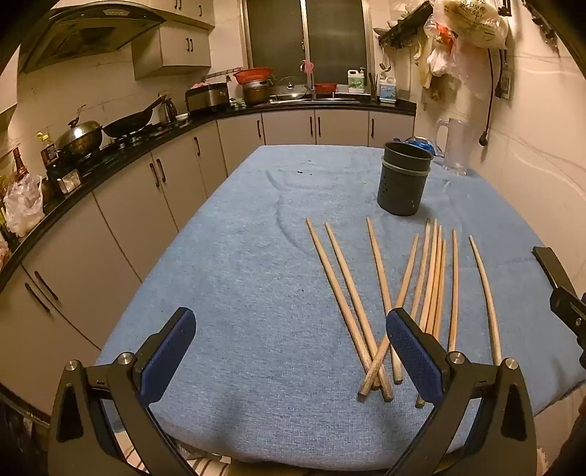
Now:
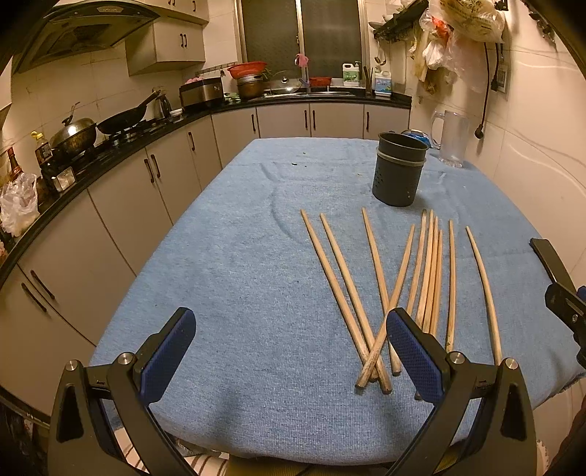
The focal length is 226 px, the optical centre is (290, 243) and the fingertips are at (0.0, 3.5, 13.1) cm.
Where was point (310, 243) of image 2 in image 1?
[315, 252]
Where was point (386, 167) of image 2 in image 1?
[391, 176]
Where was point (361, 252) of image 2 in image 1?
[365, 262]
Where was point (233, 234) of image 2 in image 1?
[239, 242]
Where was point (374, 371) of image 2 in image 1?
[376, 380]
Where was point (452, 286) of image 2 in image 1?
[455, 295]
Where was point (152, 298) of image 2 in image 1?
[158, 304]
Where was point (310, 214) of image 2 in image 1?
[315, 222]
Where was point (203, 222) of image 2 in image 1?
[210, 229]
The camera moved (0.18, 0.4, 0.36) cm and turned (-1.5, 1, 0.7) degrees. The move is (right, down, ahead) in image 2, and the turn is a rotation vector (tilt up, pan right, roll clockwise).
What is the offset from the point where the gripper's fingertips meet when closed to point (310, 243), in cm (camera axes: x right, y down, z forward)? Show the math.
In image 1: (315, 252)
Lens distortion: small
With the camera's turn undone = (315, 252) rotated by (1.5, -1, -0.7) degrees = (311, 246)
Parallax in y = 246 - 243 = 3 px, too small to triangulate
Depth by eye ~ 27.2 cm
Right of the camera = (x - centre x) * depth / focal length = (310 - 290) * 27.2 / 226 = 2.4 cm
Down from the camera = (y - centre y) * depth / focal length = (243 - 243) * 27.2 / 226 = 0.0 cm
From the fingertips = (right, down, depth) - fingertips = (2.4, 0.0, 27.2) - (0.0, 3.5, 13.1) = (2.4, -3.5, 14.1) cm
Between the fingers? no
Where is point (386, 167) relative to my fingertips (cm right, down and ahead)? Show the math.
In image 1: (391, 176)
Lens distortion: too large to triangulate
Depth by eye ~ 29.3 cm
Right of the camera ~ 13.9 cm
Down from the camera ~ -11.0 cm
From the fingertips = (right, down, depth) - fingertips = (13.9, -11.0, 29.3) - (0.0, 3.5, 13.1) = (13.9, -14.5, 16.2) cm
Between the fingers? no
